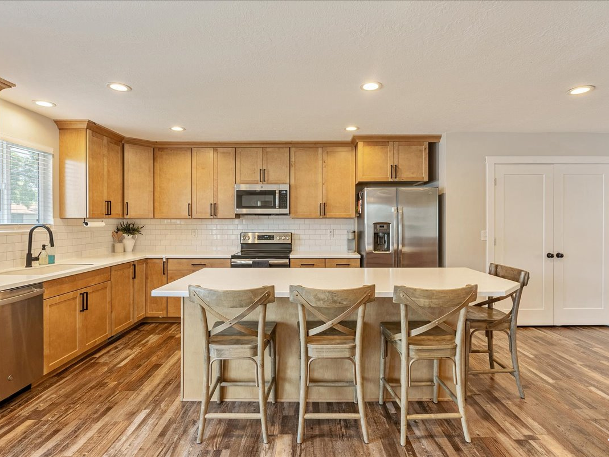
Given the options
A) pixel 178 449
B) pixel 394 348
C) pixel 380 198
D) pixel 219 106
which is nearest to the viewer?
pixel 178 449

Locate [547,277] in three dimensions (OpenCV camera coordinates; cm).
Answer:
(296, 60, 429)

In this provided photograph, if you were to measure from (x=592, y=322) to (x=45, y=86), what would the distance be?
6.29 metres

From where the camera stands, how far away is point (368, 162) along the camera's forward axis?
4.40 meters

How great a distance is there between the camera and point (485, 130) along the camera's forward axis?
13.5ft

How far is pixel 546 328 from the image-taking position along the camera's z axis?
4262 mm

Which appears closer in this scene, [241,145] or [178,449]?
[178,449]

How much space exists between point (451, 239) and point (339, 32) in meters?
3.04

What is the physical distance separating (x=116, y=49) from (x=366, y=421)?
9.03 feet

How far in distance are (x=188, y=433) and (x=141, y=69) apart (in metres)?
2.44

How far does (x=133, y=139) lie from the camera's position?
437cm

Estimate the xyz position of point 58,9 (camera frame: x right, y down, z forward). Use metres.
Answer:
(-1.25, -1.11, 1.68)

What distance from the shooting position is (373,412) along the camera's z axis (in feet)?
7.69

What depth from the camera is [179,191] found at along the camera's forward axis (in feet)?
15.2

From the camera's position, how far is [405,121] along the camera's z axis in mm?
3689

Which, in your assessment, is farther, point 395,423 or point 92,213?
point 92,213

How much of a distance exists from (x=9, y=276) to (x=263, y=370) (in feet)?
7.02

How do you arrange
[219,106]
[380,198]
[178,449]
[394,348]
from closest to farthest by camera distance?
[178,449] < [394,348] < [219,106] < [380,198]

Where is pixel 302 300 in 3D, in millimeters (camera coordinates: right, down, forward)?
(-15, 405, 1915)

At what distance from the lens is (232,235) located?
16.3 feet

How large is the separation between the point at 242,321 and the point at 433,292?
1.27 meters

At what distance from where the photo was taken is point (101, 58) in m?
2.19

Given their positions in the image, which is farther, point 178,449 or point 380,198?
point 380,198
